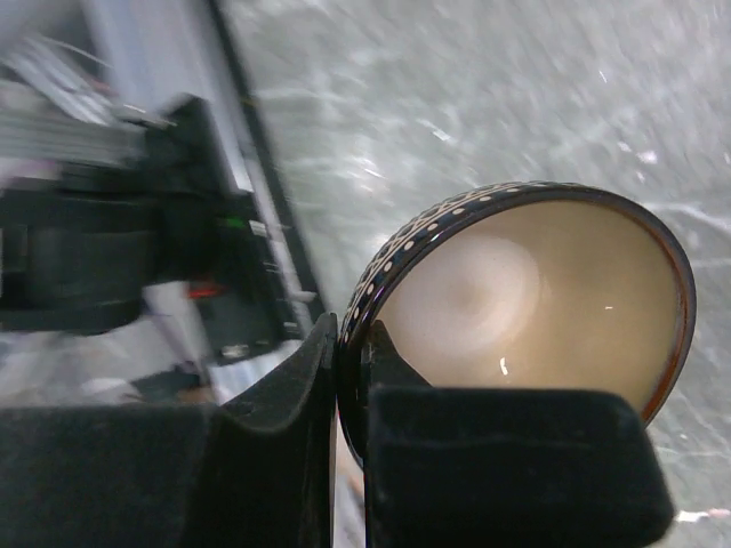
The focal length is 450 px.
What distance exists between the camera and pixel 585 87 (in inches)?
9.32

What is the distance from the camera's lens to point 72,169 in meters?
0.219

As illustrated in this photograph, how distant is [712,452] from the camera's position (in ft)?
0.774

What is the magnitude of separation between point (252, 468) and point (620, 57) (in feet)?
0.872

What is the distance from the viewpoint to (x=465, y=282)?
0.523ft

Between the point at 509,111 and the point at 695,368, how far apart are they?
0.170 m

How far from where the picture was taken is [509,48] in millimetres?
249

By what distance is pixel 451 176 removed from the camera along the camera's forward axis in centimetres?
27.0

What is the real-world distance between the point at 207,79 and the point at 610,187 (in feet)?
0.920

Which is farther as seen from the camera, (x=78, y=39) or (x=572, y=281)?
(x=78, y=39)

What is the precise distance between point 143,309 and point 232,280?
0.090 meters

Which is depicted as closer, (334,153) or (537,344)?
(537,344)

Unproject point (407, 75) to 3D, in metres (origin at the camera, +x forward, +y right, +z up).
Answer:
(0.273, 0.020, 0.119)

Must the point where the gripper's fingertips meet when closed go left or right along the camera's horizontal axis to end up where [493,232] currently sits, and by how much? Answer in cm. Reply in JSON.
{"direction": "right", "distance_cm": 4.3}

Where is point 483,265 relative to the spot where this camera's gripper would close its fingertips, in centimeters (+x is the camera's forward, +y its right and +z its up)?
(0.8, 4.1, 1.9)

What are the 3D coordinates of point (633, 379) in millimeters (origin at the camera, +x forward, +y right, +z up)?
(154, 90, -38)

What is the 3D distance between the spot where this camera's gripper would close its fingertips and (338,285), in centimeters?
16.1

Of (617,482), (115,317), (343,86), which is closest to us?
(617,482)

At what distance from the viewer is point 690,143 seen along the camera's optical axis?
22.2 cm

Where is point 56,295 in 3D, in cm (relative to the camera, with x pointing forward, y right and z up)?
(21.3, -15.2, -1.2)

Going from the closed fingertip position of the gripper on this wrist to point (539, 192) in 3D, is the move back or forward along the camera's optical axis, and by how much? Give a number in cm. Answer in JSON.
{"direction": "back", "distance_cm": 3.2}

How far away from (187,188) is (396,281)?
24.9cm

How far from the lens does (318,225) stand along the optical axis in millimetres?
310

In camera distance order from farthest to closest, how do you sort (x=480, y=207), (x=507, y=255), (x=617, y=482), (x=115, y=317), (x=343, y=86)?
1. (x=343, y=86)
2. (x=115, y=317)
3. (x=507, y=255)
4. (x=480, y=207)
5. (x=617, y=482)

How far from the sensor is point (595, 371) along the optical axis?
0.523 ft

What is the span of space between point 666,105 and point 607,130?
0.093ft

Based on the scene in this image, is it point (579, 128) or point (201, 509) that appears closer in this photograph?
point (201, 509)
